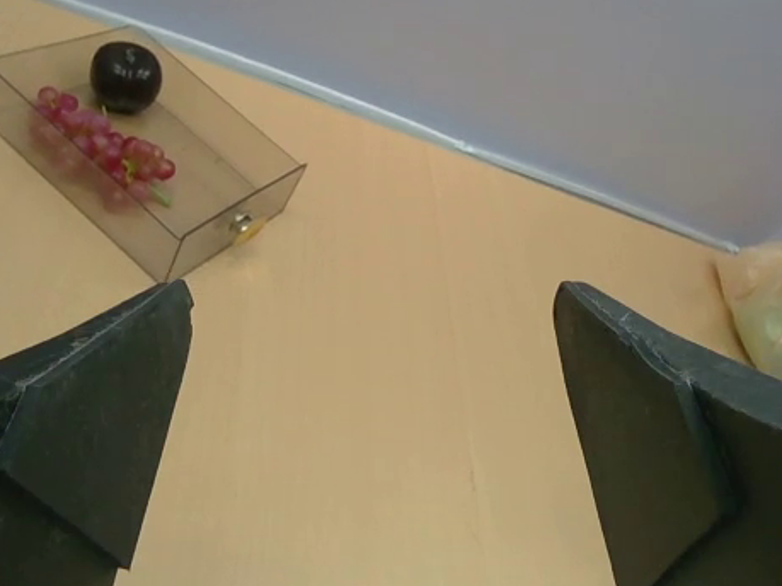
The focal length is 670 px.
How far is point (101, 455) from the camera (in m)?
0.106
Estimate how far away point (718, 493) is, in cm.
7.6
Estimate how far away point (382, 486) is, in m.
0.504
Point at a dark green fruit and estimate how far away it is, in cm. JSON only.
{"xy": [126, 74], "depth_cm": 61.1}
